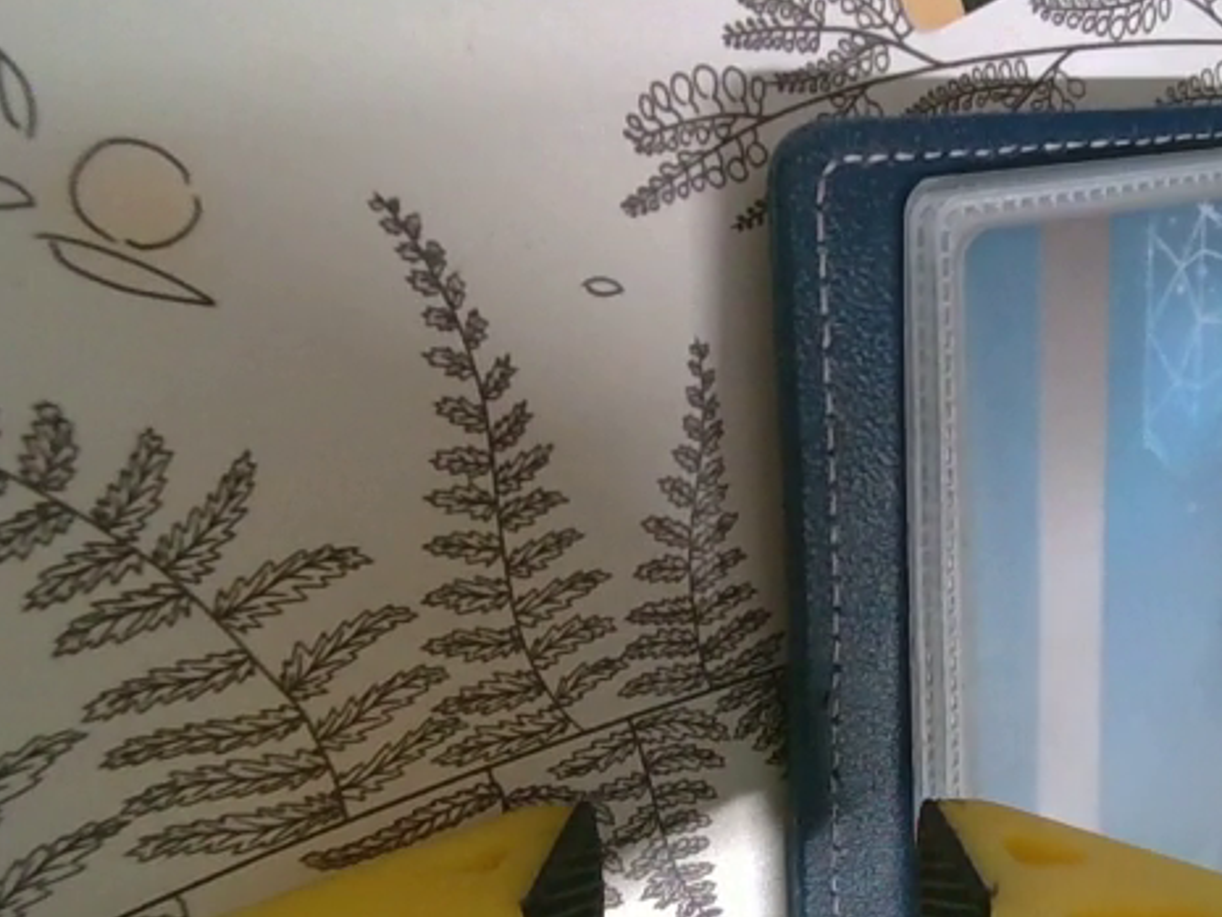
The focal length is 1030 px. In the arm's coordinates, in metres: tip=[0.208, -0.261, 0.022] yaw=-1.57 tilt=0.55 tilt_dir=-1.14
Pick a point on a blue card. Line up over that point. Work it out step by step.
Blue card: at (1178, 603)
Going straight down, the gripper lands at: (714, 801)
Error right in the picture ≈ 0.054 m
Error up in the picture ≈ 0.013 m
Picture right, in the arm's axes = (cos(yaw), sin(yaw)) = (cos(-1.57), sin(-1.57)) = (0.001, -1.000)
Picture up, in the arm's axes = (-sin(yaw), cos(yaw)) = (1.000, 0.001)
Move = error right × picture right + error up × picture up = 0.054 × (0.001, -1.000) + 0.013 × (1.000, 0.001) = (0.013, -0.054) m
Goal = tip + move = (0.208, -0.261) + (0.013, -0.054) = (0.221, -0.315) m
Distance to move = √(0.013² + (-0.054)²) = 0.056 m
Lined up already (within 0.02 m)? 0.056 ≥ 0.02, so no
